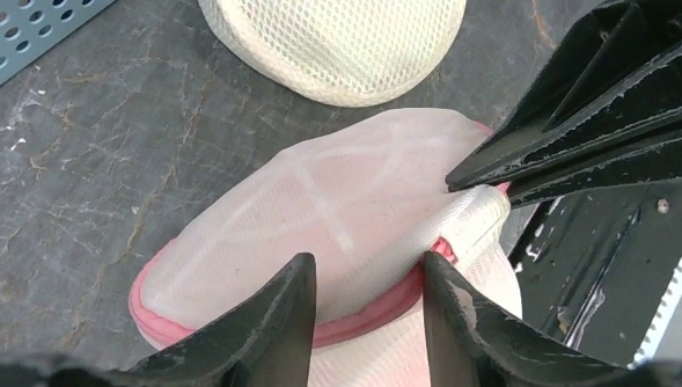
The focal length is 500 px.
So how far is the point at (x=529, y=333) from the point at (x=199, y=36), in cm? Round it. about 31 cm
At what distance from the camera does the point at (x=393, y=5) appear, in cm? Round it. about 30 cm
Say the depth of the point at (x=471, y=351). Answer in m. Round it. about 0.08 m
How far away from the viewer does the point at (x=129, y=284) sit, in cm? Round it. about 30 cm
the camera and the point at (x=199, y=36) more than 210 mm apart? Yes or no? yes
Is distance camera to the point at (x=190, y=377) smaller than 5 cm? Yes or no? no
